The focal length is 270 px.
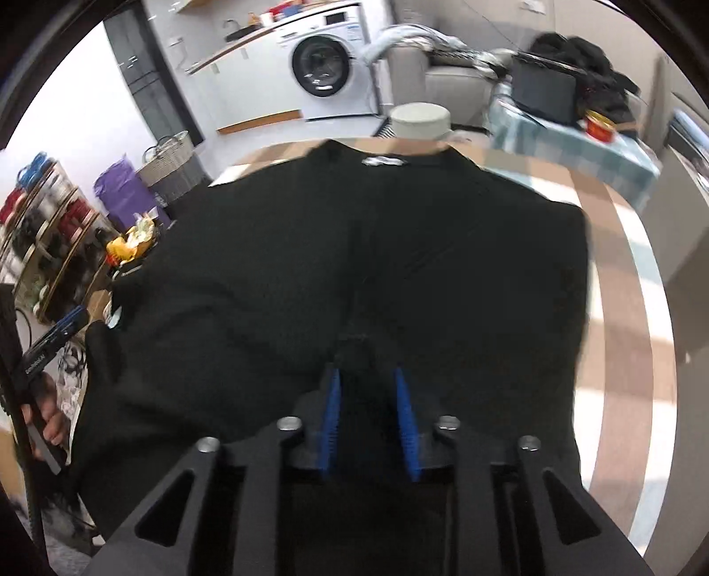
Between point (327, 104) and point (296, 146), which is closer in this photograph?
point (296, 146)

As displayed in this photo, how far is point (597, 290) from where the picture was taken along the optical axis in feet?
0.612

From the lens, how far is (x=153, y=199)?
3.798 ft

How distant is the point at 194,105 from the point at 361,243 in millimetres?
3268

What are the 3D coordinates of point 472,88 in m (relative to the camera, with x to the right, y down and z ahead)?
(0.574, -1.163, 1.015)

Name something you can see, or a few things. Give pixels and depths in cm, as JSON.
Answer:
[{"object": "sweater", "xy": [355, 266], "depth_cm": 22.0}]

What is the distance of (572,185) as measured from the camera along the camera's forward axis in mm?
273

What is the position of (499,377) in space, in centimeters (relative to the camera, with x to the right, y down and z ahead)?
(8.6, 4.5, 15.4)

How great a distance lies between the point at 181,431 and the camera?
0.140 meters

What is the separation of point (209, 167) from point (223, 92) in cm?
96.5

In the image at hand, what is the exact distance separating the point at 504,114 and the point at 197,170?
1.602 meters

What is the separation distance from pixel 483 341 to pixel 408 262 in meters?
0.088

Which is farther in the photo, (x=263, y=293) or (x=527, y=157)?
(x=527, y=157)

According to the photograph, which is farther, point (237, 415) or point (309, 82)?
point (309, 82)

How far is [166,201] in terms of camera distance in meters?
1.262

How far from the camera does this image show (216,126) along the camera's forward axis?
221.4cm

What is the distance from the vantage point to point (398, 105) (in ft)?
4.346

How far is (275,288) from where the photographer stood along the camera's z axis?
21.0cm
